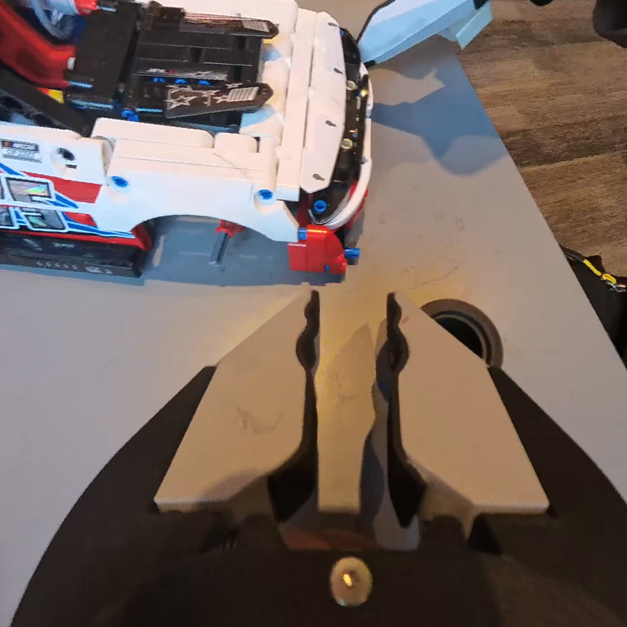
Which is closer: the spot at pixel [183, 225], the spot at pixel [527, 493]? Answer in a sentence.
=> In this photo, of the spot at pixel [183, 225] and the spot at pixel [527, 493], the one closer to the camera is the spot at pixel [527, 493].
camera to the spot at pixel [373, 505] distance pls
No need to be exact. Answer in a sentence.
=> Measured from the camera, the spot at pixel [373, 505] is 14 centimetres away.
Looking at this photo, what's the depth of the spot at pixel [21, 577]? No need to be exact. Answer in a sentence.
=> The z-distance from the camera to the spot at pixel [21, 577] is 13 centimetres.
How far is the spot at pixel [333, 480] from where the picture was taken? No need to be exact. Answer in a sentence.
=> The spot at pixel [333, 480] has a depth from the camera of 14 centimetres.
